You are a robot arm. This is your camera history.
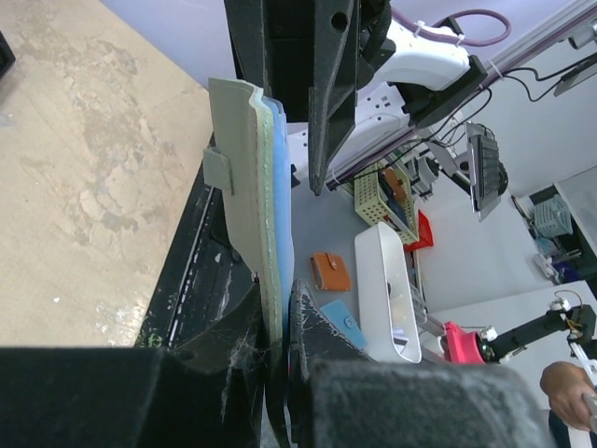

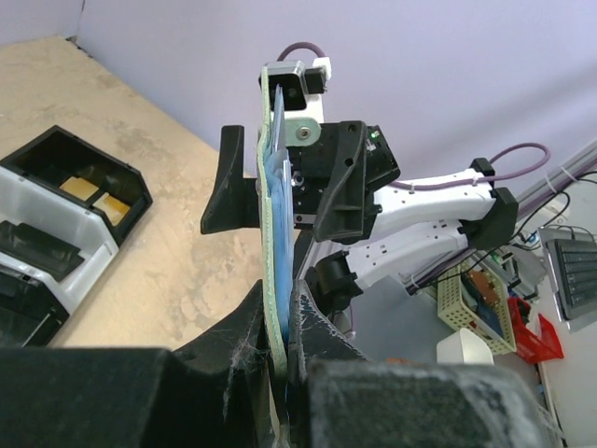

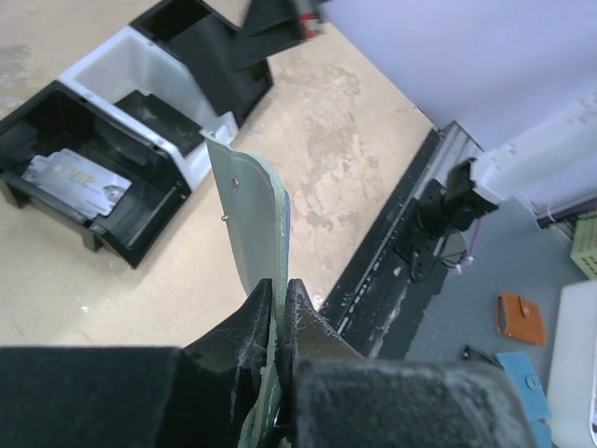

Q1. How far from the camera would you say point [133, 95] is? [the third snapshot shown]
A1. Depth: 497 mm.

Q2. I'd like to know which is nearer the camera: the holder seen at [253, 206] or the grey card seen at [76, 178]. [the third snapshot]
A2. The holder is in front.

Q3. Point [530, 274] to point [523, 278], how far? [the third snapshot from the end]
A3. approx 49 mm

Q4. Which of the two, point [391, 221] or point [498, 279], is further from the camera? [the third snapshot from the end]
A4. Point [498, 279] is farther.

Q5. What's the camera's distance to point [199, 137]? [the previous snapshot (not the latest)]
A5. Estimated at 871 mm.

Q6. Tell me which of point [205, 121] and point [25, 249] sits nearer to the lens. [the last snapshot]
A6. Point [25, 249] is the nearer one.

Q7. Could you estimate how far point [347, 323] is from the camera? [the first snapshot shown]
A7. The camera is 705 mm from point [347, 323].

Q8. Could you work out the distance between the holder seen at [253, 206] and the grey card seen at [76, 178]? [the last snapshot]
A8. Somewhere around 370 mm.

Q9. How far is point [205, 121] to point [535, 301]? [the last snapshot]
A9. Best guess: 702 mm.

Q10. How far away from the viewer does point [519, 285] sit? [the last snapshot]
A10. It's 712 mm away.

